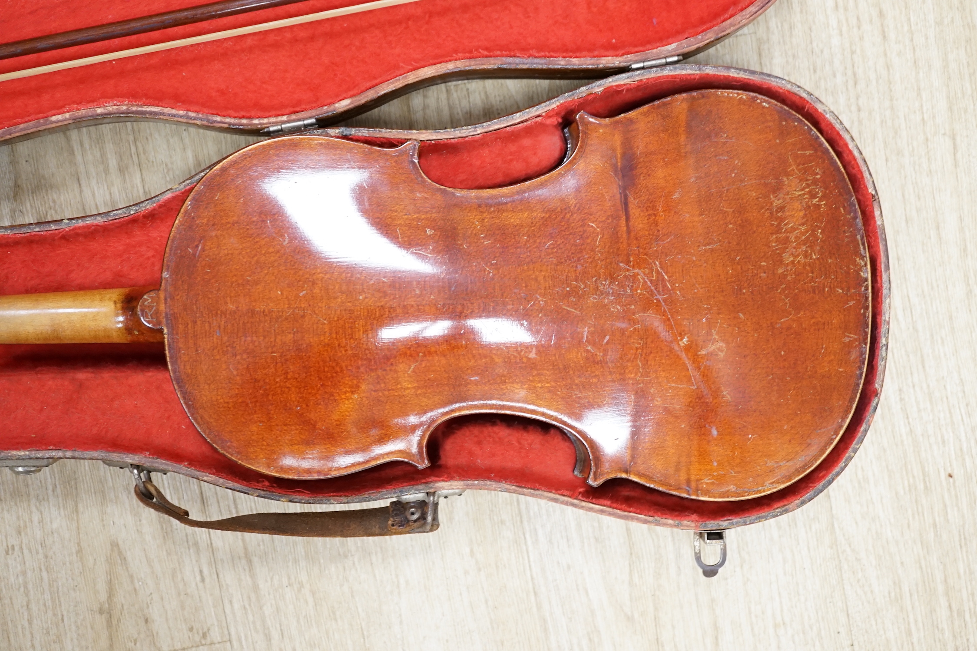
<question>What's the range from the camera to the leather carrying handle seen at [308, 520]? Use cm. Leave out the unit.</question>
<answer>39.7</answer>
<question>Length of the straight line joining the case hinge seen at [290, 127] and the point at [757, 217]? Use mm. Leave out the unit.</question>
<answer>237</answer>
